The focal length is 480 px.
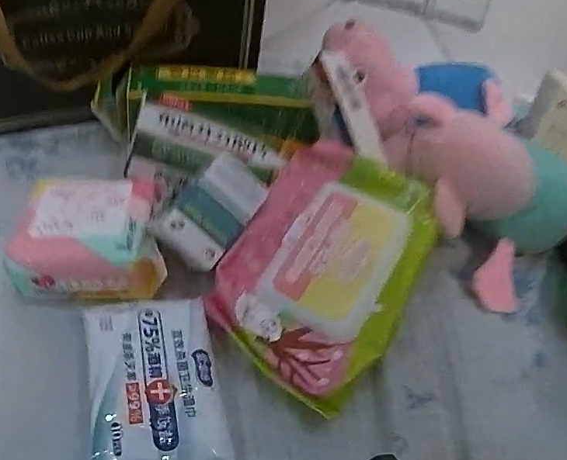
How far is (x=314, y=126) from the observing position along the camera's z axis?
378 mm

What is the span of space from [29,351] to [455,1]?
59.2 centimetres

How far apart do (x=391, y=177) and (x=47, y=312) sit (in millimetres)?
228

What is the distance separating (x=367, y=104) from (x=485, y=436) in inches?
10.07

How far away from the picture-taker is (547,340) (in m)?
0.33

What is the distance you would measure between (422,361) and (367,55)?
0.775ft

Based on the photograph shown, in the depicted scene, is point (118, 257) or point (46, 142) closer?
point (118, 257)

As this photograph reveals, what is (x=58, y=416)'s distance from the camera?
0.21 metres

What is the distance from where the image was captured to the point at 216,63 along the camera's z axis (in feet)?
1.32

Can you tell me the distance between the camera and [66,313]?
25.5 centimetres

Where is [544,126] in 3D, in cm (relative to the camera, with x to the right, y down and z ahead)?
(23.5, -9.9, 37.2)

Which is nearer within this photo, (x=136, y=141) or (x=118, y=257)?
(x=118, y=257)

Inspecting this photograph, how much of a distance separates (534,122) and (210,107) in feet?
0.92

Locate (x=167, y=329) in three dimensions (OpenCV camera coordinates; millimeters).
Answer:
(-60, 52, 241)

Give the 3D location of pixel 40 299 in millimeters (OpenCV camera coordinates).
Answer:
(-142, 39, 253)

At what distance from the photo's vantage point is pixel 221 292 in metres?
0.25

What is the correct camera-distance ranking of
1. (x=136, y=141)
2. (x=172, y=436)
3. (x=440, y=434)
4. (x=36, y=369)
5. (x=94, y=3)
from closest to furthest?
1. (x=172, y=436)
2. (x=36, y=369)
3. (x=440, y=434)
4. (x=136, y=141)
5. (x=94, y=3)

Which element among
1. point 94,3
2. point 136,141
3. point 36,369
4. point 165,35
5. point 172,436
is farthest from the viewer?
point 165,35

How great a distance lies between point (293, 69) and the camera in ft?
1.82

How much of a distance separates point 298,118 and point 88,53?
0.572ft

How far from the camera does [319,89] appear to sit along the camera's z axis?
35.6cm

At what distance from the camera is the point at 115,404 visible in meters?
0.20

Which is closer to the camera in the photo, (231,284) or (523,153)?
(231,284)
